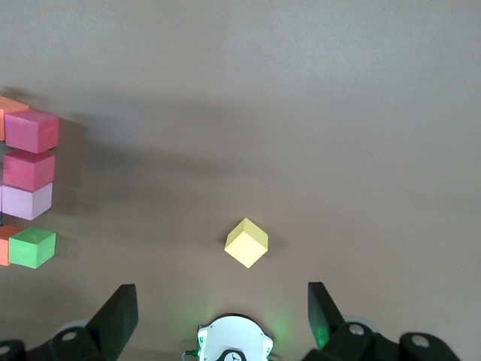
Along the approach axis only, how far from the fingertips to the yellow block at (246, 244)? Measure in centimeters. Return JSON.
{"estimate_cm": 39.5}
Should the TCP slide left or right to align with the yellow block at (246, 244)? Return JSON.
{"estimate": "right"}
